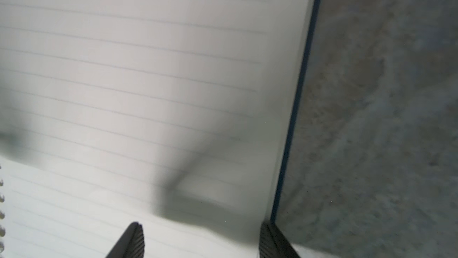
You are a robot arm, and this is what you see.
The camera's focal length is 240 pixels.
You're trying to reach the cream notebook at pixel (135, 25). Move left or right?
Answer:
Looks like left.
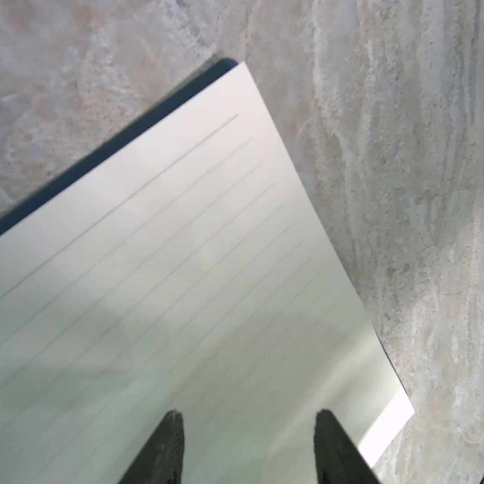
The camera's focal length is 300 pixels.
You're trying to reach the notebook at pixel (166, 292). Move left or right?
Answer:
Looks like left.
